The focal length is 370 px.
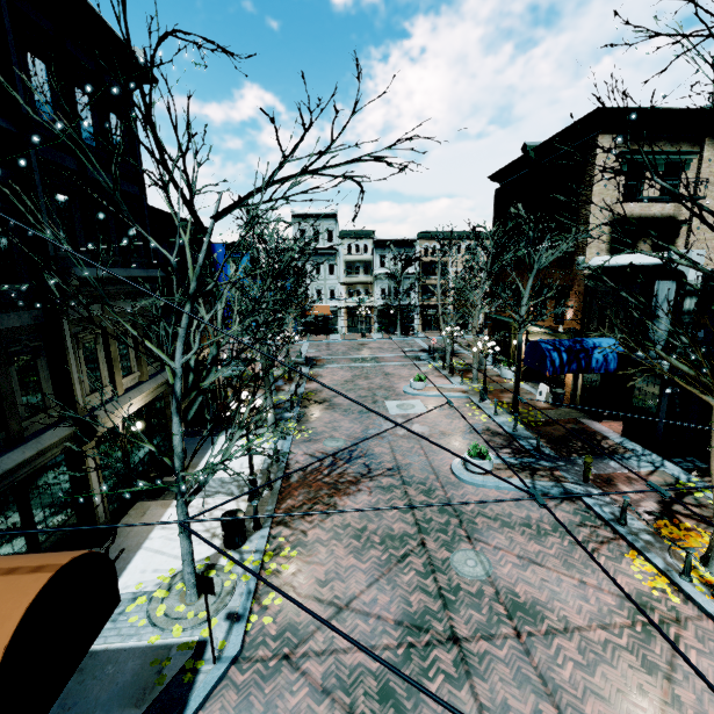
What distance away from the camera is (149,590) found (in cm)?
884

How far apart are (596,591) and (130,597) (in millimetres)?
10789

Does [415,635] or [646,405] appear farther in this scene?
[646,405]

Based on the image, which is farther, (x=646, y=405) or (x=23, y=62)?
(x=646, y=405)

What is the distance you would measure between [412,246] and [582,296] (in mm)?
28168

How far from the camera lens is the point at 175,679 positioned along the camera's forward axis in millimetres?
6860

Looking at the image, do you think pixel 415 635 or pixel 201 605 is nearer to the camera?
pixel 415 635

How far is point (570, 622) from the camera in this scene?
25.7 ft

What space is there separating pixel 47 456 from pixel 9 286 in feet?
12.9

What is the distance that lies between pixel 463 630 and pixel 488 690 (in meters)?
1.14

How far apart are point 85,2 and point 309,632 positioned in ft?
52.3

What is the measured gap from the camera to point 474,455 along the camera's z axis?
13.6 metres

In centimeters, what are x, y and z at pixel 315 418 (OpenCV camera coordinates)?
(-217, 320, 1945)

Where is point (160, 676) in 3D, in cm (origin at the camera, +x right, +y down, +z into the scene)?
(-360, 586, 689)

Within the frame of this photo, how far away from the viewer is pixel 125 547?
10.3 meters

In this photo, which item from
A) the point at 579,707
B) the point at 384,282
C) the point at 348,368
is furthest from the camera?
the point at 384,282

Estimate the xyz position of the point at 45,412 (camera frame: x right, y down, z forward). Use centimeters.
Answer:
(-618, 110, 748)

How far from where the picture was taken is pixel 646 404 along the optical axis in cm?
1498

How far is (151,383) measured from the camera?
1295 cm

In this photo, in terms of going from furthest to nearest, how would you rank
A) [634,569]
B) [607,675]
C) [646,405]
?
[646,405], [634,569], [607,675]

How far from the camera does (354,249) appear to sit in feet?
144

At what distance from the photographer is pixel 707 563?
8.92 metres

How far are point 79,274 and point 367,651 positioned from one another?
1075cm
